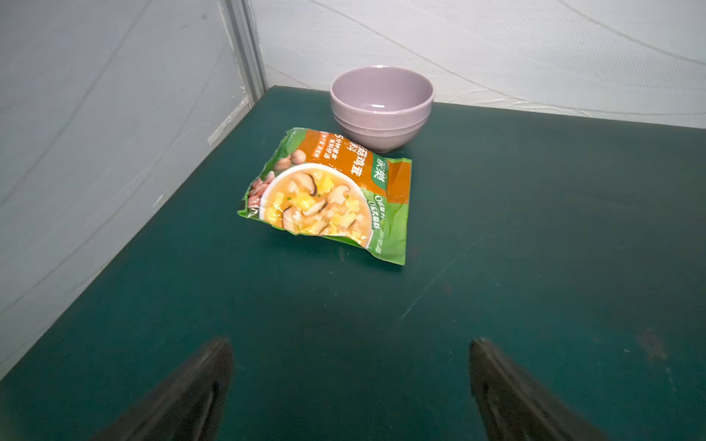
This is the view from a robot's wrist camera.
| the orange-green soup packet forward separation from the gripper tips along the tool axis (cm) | 15.9 |
